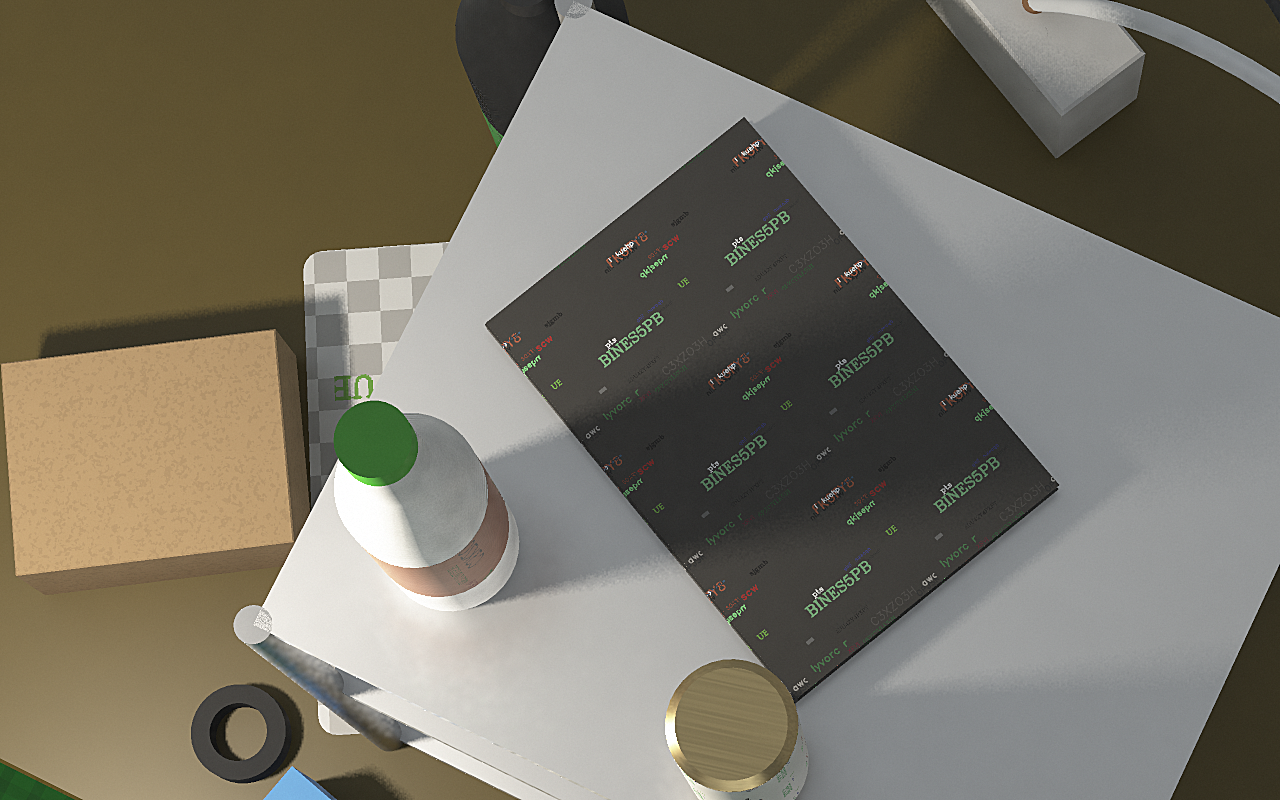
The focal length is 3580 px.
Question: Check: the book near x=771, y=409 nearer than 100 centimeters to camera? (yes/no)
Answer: no

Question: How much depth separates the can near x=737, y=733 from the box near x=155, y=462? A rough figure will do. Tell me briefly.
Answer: The range offset of the box near x=155, y=462 beyond the can near x=737, y=733 is 53 centimeters.

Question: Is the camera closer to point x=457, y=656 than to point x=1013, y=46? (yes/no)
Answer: yes

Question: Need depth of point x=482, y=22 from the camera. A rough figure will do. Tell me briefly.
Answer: Relative to the camera, point x=482, y=22 sits at a depth of 178 centimeters.

